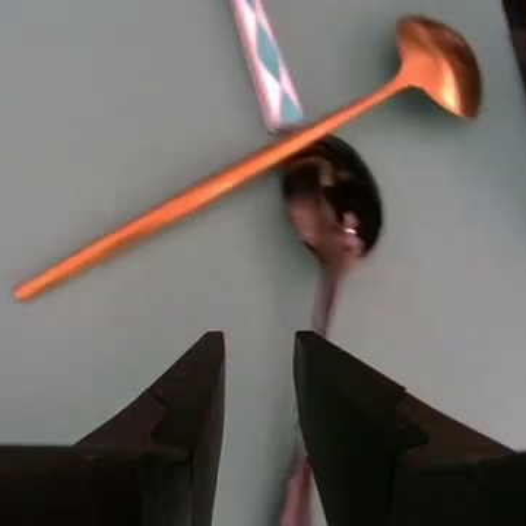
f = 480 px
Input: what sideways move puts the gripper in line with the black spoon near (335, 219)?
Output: About 3.2 centimetres to the right, I think.
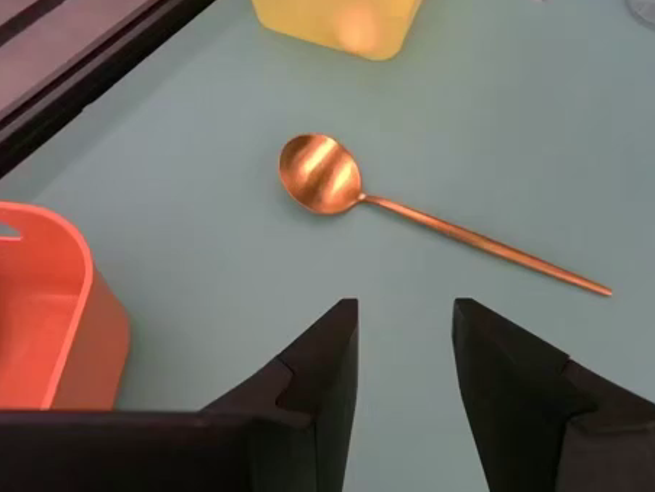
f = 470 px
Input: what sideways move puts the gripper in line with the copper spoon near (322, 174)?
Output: About 3.3 centimetres to the left, I think.
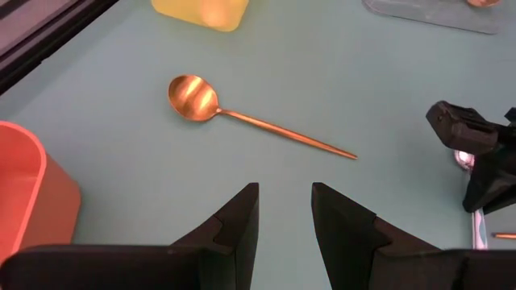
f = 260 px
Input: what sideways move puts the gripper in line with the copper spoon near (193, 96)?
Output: About 7.6 centimetres to the left, I think.
